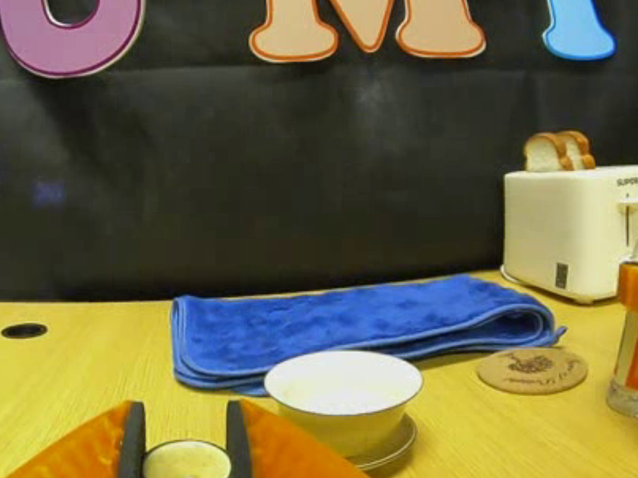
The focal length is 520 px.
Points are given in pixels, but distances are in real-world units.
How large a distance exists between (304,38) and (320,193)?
224 mm

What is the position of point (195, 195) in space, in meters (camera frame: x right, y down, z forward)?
(-0.154, -0.061, 0.616)

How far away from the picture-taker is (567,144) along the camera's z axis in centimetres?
56.0

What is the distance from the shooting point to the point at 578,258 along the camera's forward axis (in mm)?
508

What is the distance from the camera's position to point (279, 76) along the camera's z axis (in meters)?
0.594

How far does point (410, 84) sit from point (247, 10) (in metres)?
0.239

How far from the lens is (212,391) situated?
36.0 cm

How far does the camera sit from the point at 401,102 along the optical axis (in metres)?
0.638

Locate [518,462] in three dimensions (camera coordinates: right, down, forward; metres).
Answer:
(0.119, 0.141, 0.244)

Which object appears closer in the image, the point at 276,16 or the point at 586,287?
the point at 586,287

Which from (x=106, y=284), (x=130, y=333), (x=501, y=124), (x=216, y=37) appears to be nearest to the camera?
(x=130, y=333)

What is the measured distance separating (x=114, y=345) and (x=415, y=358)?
27.9 cm

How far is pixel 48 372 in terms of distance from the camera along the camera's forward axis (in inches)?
14.39

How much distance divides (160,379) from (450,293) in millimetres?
285

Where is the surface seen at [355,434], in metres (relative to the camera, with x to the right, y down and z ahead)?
(0.023, 0.111, 0.238)

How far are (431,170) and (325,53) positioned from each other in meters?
0.224

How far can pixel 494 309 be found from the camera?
407 millimetres

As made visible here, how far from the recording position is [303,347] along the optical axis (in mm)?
386

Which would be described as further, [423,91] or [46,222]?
[423,91]

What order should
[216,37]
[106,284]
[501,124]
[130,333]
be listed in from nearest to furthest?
1. [130,333]
2. [216,37]
3. [106,284]
4. [501,124]

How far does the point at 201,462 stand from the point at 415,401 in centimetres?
24.7

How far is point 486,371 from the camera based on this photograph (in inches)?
14.85

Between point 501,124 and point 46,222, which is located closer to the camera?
point 46,222
